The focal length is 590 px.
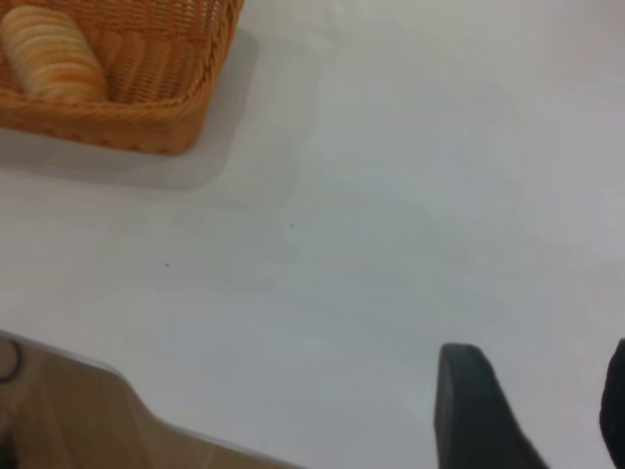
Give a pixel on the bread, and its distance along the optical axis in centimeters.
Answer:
(54, 54), 46.4 centimeters

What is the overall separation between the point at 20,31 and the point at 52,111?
0.116 m

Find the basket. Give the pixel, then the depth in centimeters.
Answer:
(117, 122), 42.9 centimeters

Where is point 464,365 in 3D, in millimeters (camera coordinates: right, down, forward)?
(30, 24, 112)

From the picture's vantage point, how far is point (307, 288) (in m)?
0.457

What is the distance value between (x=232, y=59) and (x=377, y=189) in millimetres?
195

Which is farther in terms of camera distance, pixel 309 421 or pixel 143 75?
pixel 143 75

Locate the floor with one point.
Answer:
(60,420)

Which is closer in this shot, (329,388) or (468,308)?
(329,388)

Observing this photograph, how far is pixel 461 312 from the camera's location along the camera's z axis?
45.8 centimetres

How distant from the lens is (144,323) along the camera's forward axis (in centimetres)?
43.5

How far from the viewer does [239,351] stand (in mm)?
430

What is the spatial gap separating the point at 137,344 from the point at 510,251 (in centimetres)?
30.1

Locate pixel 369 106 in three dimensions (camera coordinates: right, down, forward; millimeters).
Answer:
(58, -124, 554)

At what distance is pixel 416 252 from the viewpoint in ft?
1.577

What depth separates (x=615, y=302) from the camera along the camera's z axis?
473mm

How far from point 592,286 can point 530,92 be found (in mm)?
206

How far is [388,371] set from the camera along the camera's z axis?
0.430 metres

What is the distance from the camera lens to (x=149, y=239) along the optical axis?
46.8cm

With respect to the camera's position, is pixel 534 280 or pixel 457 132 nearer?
pixel 534 280
